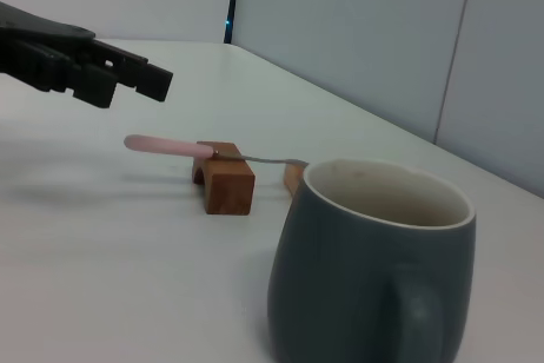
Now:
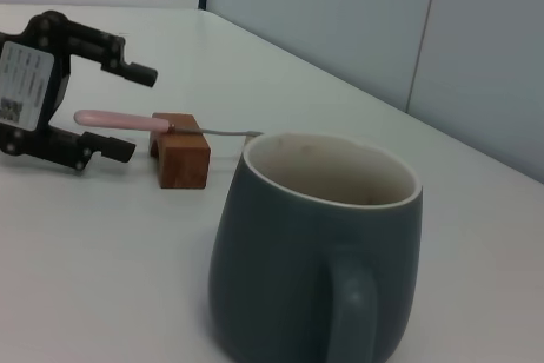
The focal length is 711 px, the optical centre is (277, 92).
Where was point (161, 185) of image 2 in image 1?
[207, 211]
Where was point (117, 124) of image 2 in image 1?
[165, 151]
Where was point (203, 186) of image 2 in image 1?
[247, 212]
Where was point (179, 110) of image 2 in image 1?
[220, 139]
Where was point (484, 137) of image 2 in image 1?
[513, 168]
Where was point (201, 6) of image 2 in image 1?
[227, 40]
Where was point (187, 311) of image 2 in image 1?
[245, 330]
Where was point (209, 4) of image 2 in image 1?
[234, 38]
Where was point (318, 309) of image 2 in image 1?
[381, 325]
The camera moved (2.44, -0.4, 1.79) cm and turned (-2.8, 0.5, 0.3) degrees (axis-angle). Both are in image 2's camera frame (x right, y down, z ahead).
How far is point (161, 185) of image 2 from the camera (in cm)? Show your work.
In image 1: (207, 211)
Lens distortion: small
With the camera's turn undone = (207, 211) rotated by (2.8, -0.5, -0.3) degrees = (202, 176)
Parallax in x = 202 - 161 = 41 px
Pixels from centre = 202 - 277 = -75 px
Depth = (focal length * move right - pixels from centre * move ahead) / parallax = (711 * 2.44 - (-75) * 1.79) / 41 = (1734.84 - (-134.25)) / 41 = 1869.09 / 41 = 45.6 cm
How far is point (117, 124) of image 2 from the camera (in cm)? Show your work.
In image 1: (165, 151)
Lens distortion: small
With the camera's turn undone = (165, 151) rotated by (2.8, -0.5, -0.3) degrees = (159, 117)
Parallax in x = 159 - 117 = 42 px
Pixels from centre = 159 - 277 = -118 px
Depth = (focal length * move right - pixels from centre * move ahead) / parallax = (711 * 2.44 - (-118) * 1.79) / 42 = (1734.84 - (-211.22)) / 42 = 1946.06 / 42 = 46.3 cm
